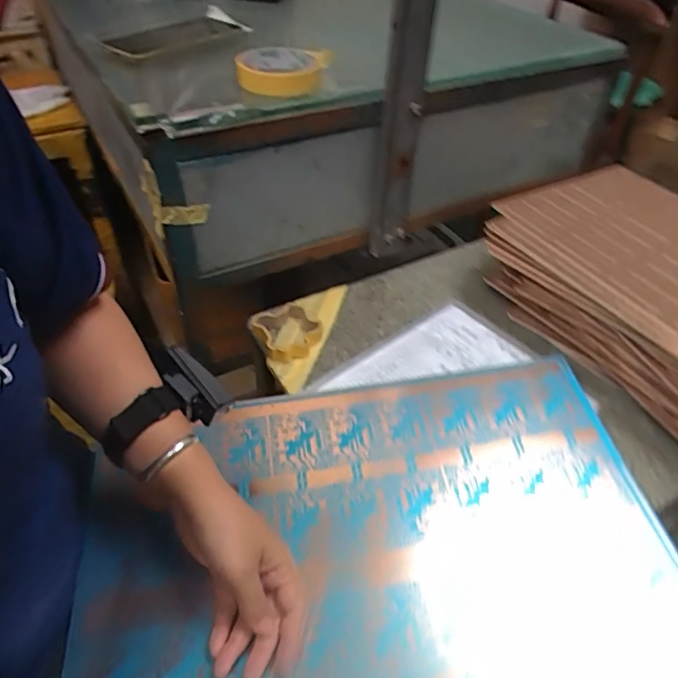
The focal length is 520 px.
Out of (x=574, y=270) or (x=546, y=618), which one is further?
(x=574, y=270)

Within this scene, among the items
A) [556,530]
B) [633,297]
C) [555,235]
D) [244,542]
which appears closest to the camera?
[244,542]

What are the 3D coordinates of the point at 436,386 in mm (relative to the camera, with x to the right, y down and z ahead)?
(104, 51, 558)

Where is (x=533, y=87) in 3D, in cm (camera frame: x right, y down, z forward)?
(24.7, -31.8, 66.3)

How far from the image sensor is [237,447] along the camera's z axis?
518 mm

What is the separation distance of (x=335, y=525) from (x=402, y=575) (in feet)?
0.23

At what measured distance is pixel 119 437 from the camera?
1.277ft

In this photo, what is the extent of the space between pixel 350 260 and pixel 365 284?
13.58 inches

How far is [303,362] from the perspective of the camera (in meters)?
0.60

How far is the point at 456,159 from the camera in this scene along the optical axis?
766mm

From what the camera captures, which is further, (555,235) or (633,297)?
(555,235)

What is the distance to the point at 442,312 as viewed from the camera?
66.2 cm

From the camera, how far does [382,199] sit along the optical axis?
2.052 feet

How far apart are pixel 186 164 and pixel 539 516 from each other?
1.510 ft

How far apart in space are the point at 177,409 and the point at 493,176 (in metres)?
0.64

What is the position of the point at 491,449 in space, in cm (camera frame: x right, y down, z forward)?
(14.8, 10.8, 51.0)

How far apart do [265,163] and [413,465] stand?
0.33 m

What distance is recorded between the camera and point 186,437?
0.41 m

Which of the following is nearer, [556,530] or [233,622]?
[233,622]

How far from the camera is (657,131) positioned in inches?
72.93

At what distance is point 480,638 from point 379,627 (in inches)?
3.06

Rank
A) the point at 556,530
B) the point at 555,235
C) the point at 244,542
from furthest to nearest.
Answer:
1. the point at 555,235
2. the point at 556,530
3. the point at 244,542

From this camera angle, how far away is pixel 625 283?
1.844 ft
